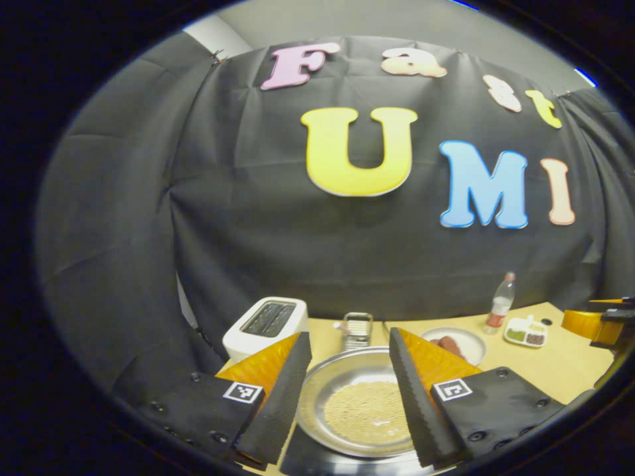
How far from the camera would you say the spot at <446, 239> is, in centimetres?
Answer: Estimated at 53.9 cm.
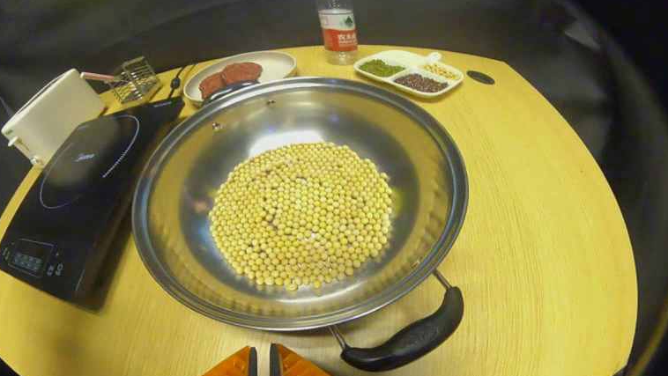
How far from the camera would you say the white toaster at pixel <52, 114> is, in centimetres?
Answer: Estimated at 31.7 cm.
